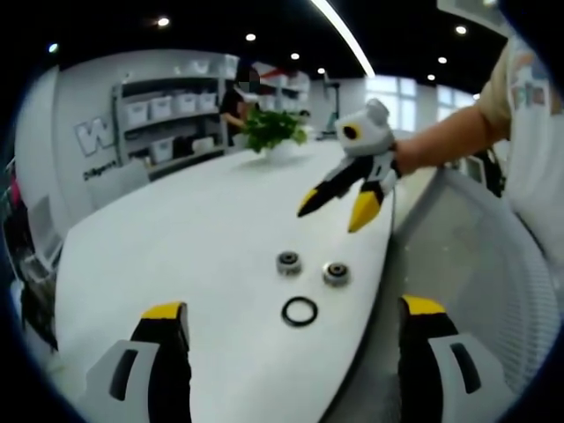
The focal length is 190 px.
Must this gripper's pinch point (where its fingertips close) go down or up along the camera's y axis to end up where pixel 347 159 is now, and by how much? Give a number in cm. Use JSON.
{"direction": "up", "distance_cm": 15.0}

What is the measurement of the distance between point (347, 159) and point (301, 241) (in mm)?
178

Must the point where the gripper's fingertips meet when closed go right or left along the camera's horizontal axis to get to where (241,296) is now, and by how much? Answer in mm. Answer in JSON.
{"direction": "left", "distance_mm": 74}

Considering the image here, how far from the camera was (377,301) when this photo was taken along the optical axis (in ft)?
0.85

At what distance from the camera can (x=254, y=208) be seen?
1.658ft

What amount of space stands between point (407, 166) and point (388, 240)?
0.17 m

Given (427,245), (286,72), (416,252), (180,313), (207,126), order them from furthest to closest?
(286,72) → (207,126) → (416,252) → (427,245) → (180,313)

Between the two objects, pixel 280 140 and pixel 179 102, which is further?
pixel 179 102

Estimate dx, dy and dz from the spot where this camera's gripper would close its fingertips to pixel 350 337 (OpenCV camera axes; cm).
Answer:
(7.1, 8.9, 7.0)

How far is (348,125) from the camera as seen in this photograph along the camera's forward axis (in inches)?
8.98

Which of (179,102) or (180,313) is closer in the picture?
(180,313)

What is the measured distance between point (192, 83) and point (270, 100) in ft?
5.20

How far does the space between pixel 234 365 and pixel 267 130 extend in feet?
2.94

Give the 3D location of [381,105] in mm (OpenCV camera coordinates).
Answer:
(127, -154, 203)

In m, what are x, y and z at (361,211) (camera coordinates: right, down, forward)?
(0.078, -0.005, 0.192)

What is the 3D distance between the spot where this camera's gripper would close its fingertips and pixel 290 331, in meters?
0.12

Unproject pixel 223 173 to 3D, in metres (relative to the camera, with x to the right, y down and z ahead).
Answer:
(-0.329, -0.217, 0.880)

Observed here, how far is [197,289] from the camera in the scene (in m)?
0.26

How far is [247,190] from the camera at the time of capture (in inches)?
24.86

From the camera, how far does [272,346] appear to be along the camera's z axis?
0.600 ft

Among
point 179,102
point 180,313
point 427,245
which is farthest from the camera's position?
point 179,102

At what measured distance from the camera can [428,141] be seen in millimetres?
234

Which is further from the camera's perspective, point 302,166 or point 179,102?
point 179,102

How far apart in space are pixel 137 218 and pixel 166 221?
0.564ft

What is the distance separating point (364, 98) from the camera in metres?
4.02

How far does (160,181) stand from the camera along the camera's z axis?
0.90 metres

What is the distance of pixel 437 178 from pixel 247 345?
1.329ft
